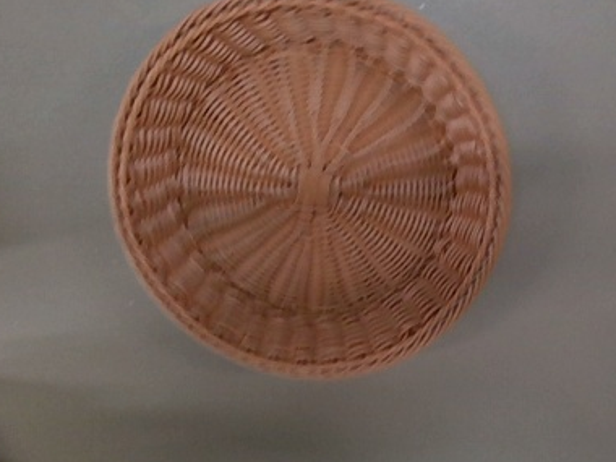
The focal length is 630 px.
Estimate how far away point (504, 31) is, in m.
0.478
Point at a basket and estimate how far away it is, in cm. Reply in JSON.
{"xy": [308, 164], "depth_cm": 49.3}
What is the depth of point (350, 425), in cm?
58.6
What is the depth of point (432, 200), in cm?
50.4
